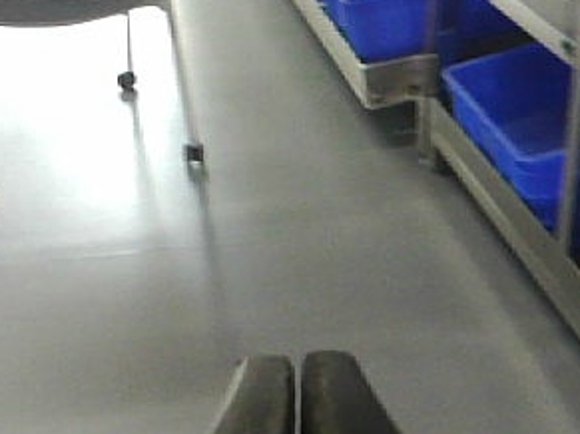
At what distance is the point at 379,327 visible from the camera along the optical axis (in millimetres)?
1740

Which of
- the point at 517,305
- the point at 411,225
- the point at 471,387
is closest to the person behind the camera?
the point at 471,387

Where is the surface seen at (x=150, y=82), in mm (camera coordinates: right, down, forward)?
(-393, -379, 2765)

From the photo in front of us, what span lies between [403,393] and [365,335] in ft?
0.550

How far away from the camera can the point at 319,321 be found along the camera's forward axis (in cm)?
176.3

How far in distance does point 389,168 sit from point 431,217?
0.796 feet

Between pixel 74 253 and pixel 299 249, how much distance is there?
0.453 metres

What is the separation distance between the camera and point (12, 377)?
1650mm

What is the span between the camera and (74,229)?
6.801 feet

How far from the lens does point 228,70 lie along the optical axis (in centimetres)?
284.1

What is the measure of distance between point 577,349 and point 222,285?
650 millimetres

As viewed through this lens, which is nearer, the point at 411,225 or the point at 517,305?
the point at 517,305

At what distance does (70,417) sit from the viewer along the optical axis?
1555mm

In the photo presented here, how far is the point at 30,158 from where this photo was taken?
7.792 ft

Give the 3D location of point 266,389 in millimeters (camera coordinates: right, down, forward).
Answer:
(-3, 18, 105)

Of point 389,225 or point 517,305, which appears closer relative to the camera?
point 517,305

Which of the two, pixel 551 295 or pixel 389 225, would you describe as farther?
pixel 389 225

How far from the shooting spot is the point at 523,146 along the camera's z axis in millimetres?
1927

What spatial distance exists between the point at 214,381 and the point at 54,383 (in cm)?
26.1

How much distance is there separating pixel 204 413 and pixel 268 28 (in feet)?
5.968

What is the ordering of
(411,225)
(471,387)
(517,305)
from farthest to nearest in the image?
(411,225) > (517,305) > (471,387)

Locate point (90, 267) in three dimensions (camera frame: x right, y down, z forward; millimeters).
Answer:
(-391, 100, 1941)

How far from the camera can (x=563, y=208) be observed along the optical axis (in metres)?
1.559
